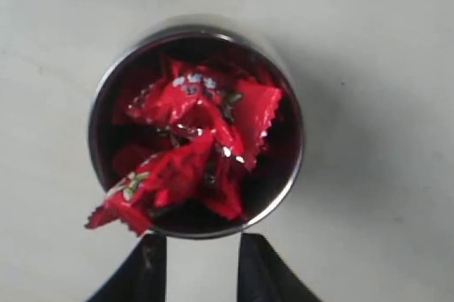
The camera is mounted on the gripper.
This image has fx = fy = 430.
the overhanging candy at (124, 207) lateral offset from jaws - left 2.2 cm
